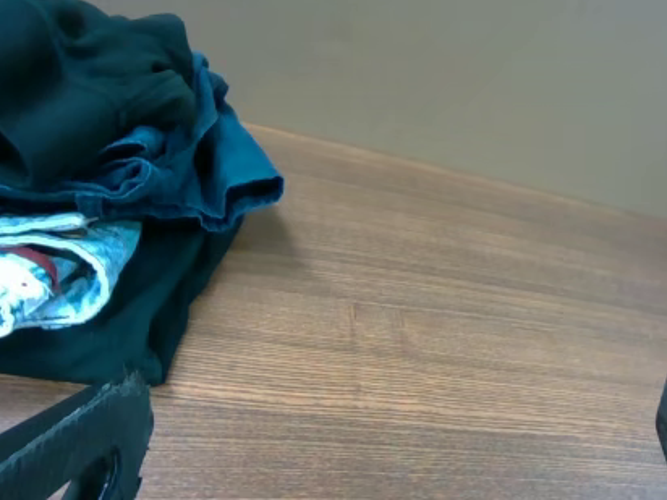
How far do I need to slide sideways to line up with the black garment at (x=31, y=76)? Left by 18.2cm.
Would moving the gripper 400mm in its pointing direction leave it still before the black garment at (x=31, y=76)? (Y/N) N.
